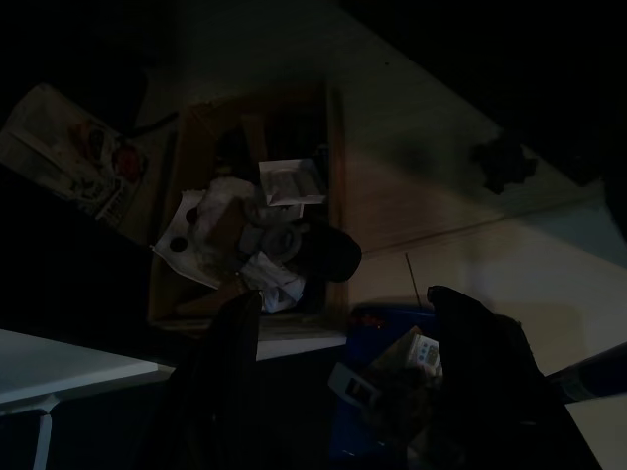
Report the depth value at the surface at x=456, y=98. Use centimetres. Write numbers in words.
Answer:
Eighty-seven centimetres
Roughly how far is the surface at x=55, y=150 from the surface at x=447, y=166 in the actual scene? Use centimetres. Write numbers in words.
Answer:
Eighty-five centimetres
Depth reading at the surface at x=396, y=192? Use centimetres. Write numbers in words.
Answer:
Eighty-three centimetres
